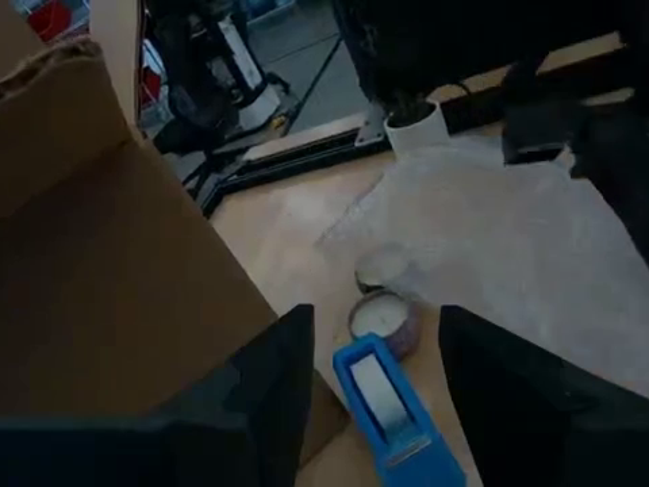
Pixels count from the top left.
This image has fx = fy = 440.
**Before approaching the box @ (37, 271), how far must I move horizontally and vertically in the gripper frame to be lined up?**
14.9 centimetres to the left, then 2.4 centimetres down

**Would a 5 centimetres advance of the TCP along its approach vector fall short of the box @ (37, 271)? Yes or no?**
Yes

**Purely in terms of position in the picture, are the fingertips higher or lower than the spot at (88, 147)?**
Lower

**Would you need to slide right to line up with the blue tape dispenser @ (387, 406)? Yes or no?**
Yes

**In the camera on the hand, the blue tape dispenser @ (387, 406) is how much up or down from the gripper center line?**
14.4 centimetres down

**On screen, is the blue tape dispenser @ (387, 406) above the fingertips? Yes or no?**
No

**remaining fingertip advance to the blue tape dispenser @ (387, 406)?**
14.1 centimetres

